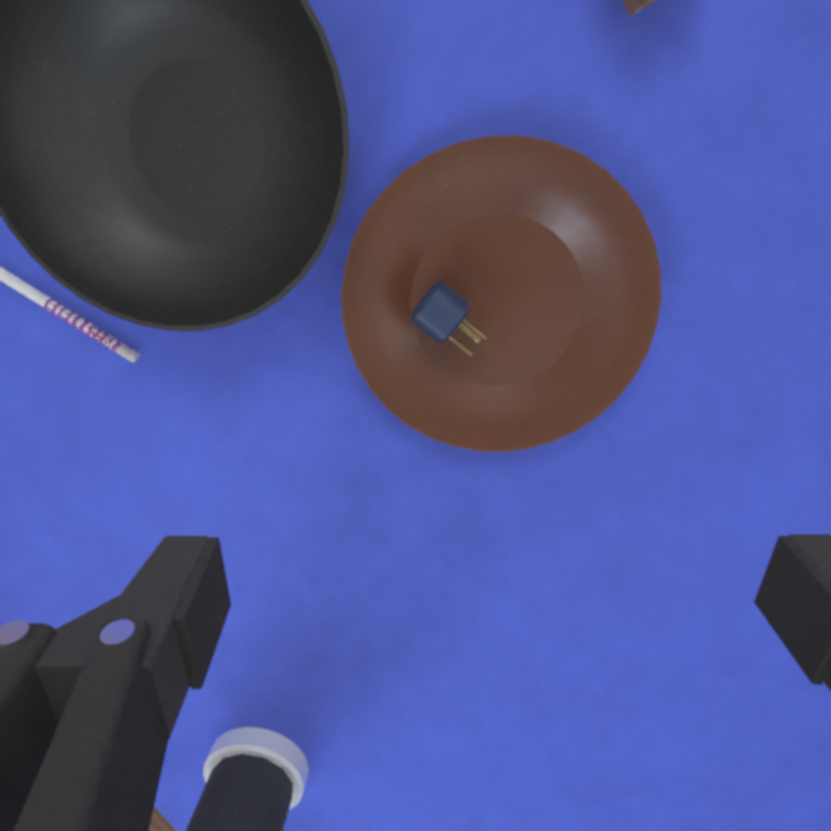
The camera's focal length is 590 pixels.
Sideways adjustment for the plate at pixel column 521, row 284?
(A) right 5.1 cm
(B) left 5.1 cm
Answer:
A
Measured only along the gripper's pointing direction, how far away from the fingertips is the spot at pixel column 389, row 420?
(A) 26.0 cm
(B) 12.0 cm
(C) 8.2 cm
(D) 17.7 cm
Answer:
A
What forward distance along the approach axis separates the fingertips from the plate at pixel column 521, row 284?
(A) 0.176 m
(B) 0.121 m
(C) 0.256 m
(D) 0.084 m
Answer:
C
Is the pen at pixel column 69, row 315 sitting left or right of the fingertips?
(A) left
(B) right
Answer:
A
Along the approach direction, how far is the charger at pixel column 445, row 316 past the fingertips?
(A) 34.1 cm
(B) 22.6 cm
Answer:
B
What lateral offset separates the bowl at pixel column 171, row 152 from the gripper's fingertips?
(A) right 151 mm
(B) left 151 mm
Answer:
B
